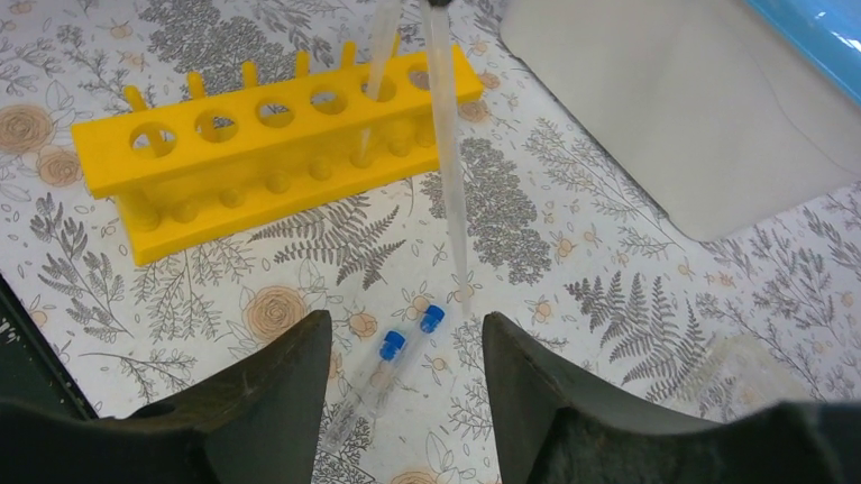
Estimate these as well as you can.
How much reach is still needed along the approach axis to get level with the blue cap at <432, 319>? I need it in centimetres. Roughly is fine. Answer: 10 centimetres
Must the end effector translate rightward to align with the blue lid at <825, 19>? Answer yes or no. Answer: yes
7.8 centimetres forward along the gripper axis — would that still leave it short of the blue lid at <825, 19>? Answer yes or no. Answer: yes
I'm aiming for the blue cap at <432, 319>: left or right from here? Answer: right
